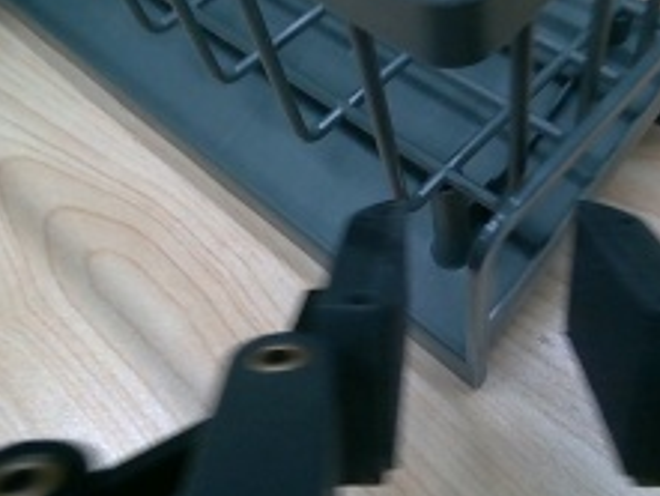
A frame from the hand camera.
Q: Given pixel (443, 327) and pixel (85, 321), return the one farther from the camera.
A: pixel (85, 321)
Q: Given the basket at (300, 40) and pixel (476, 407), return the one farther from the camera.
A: the basket at (300, 40)
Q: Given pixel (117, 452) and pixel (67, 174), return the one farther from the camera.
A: pixel (67, 174)
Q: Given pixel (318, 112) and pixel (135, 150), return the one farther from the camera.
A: pixel (135, 150)
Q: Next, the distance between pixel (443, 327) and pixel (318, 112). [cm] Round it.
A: 7 centimetres
